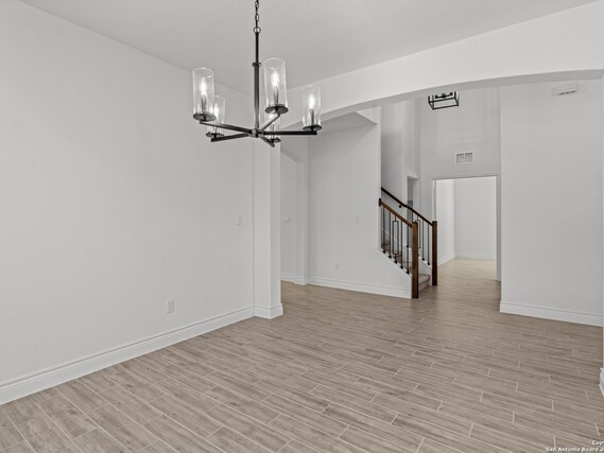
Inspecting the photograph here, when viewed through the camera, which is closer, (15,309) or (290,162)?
(15,309)

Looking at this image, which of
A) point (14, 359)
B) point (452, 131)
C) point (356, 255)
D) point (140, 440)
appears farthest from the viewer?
point (452, 131)

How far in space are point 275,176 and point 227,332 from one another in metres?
2.02

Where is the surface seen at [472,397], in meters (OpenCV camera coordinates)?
(1.22, 1.22, 2.39)

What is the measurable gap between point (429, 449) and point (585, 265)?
3.65 m

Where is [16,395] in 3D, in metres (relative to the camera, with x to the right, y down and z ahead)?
(-2.05, 1.21, 2.35)

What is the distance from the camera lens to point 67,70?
8.62 feet

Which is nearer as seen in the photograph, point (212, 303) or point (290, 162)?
point (212, 303)

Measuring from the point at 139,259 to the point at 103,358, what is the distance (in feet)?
2.92

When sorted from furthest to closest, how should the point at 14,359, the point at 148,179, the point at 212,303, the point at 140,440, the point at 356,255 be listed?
1. the point at 356,255
2. the point at 212,303
3. the point at 148,179
4. the point at 14,359
5. the point at 140,440

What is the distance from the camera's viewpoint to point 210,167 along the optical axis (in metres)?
3.81

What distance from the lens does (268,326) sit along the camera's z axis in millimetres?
4026

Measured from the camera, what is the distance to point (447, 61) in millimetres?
3030

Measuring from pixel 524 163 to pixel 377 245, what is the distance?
2.38m

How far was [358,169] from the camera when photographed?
591 centimetres

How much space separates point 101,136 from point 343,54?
2339 millimetres

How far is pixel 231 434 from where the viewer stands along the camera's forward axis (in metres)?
1.99

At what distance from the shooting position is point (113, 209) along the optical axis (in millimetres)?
2924

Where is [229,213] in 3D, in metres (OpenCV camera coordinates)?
(-0.89, -0.16, 4.07)

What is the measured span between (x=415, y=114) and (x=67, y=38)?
6.91 metres

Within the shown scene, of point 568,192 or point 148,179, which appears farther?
point 568,192

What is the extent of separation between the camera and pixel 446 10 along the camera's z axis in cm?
253

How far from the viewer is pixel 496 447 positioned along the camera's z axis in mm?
1860
